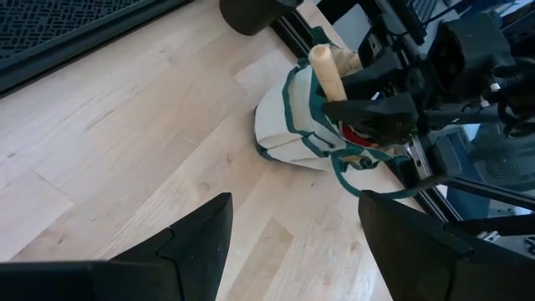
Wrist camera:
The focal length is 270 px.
fingertips to the wooden handle seen at (x=320, y=55) - 5.3 inches
the black pot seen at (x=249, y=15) sideways distance from gripper - Left: 1.7 inches
camera-to-bag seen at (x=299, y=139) distance - 13.1 inches
